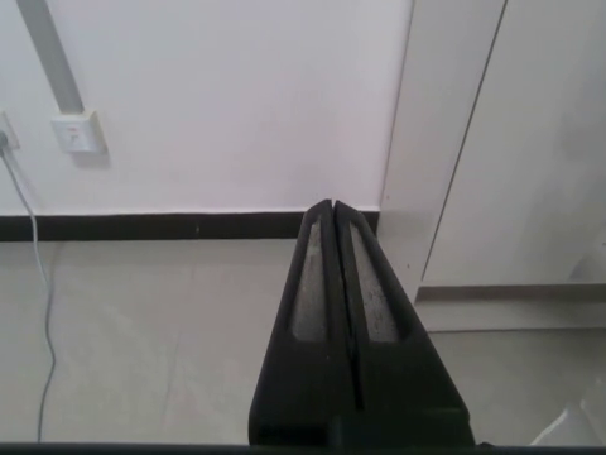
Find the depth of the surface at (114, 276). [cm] roughly 77.8 cm
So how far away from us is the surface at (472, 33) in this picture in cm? roughly 43.0 cm
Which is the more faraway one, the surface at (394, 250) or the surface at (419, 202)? the surface at (394, 250)
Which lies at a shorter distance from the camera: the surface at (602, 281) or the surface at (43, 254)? the surface at (602, 281)
